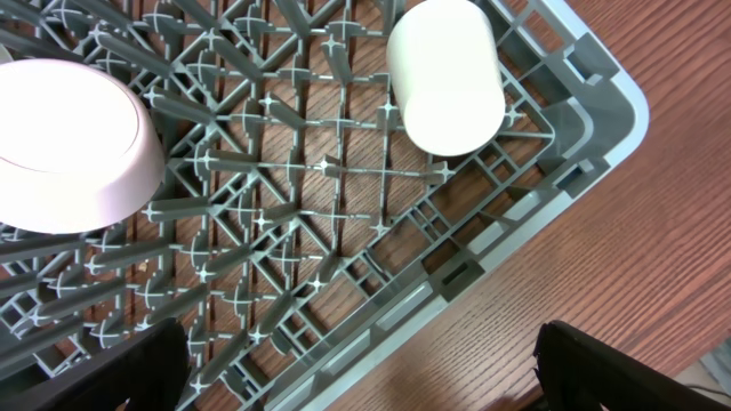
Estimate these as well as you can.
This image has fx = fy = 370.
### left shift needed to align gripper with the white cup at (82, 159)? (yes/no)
yes

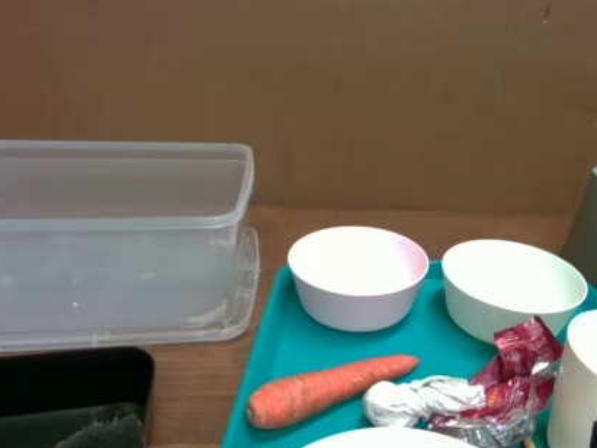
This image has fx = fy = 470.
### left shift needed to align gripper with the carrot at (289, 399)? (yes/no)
yes

